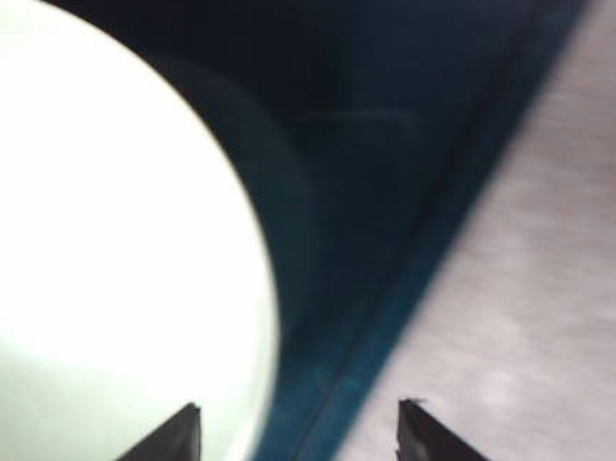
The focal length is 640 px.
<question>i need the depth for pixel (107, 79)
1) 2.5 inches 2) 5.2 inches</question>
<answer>2) 5.2 inches</answer>
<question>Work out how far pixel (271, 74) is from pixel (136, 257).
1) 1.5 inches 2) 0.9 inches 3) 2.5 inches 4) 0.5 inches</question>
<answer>3) 2.5 inches</answer>
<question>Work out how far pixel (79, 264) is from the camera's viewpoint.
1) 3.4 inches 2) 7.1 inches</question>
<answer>2) 7.1 inches</answer>
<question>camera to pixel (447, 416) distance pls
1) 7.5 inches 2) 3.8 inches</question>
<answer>1) 7.5 inches</answer>
